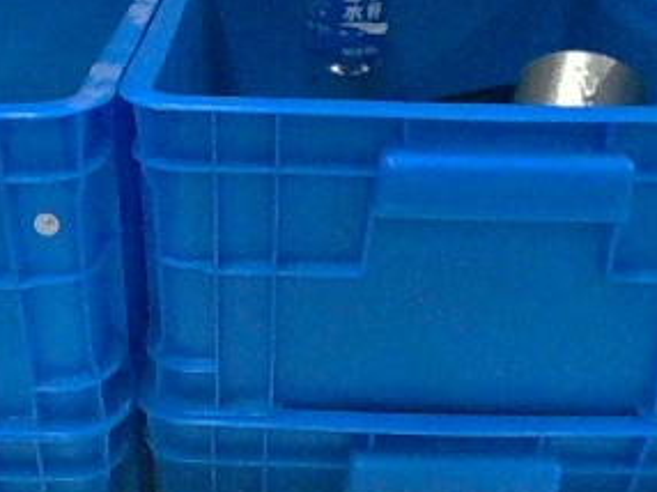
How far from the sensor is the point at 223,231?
39.2 cm

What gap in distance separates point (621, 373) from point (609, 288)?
49 millimetres

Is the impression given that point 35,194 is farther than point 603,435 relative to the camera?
No

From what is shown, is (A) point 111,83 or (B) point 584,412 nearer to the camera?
(A) point 111,83

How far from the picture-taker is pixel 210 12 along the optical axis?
71.1cm

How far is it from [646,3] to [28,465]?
47.1 cm

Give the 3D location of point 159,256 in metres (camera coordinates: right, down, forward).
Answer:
(-0.074, 0.005, 0.401)

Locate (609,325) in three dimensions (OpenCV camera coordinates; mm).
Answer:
(125, 37, 426)

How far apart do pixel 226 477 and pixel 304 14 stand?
41.5 centimetres

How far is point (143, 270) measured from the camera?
0.450m

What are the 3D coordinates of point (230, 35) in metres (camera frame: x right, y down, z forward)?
(-0.079, -0.166, 0.745)

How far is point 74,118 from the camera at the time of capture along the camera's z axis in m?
0.346

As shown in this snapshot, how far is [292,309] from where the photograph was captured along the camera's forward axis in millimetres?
413

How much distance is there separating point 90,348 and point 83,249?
48 mm

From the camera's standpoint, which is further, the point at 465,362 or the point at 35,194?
the point at 465,362

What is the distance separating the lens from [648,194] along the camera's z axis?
1.298 ft

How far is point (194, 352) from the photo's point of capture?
422 mm

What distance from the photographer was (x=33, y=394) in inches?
15.56

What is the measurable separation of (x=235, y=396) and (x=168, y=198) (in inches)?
4.11

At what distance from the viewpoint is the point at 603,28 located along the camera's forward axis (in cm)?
69.0

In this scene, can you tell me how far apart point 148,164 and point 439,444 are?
19.3 centimetres
